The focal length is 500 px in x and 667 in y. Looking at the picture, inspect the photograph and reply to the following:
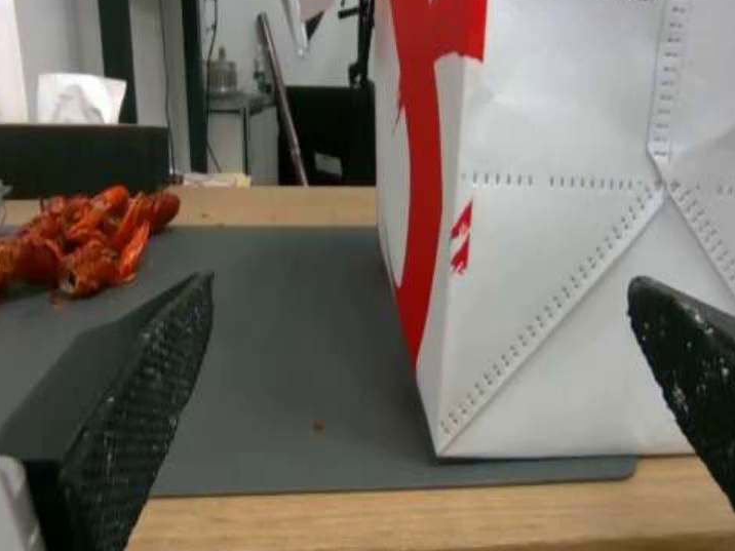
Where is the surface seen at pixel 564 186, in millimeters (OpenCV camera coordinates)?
(79, -27, 197)

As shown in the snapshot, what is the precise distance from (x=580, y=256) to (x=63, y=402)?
18.7cm

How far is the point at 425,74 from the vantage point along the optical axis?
9.02 inches

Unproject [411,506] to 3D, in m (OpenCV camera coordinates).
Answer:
(0.018, 0.070, 0.201)

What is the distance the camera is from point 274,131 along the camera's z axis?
2.635m

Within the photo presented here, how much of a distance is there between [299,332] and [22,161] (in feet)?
1.893

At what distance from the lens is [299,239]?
532mm

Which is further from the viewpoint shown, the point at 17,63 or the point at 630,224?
the point at 17,63

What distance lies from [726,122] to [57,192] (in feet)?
2.558

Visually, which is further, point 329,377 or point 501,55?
point 329,377

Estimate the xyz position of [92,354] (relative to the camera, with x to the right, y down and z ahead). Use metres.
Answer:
(-0.049, 0.011, 0.089)

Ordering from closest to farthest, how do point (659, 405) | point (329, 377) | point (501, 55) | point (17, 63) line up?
point (501, 55)
point (659, 405)
point (329, 377)
point (17, 63)

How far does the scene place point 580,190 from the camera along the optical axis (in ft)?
0.650

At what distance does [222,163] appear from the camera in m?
1.860

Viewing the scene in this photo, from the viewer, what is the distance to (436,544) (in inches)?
7.25

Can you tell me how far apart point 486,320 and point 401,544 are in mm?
74

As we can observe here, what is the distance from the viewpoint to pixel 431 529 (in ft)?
0.625

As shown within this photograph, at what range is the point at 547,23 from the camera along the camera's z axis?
0.183 m

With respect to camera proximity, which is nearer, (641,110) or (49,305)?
(641,110)

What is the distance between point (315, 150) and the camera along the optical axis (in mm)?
2781

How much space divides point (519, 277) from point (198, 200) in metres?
0.612

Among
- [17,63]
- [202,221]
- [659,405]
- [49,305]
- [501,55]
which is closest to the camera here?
[501,55]

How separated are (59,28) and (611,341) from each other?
0.969 m
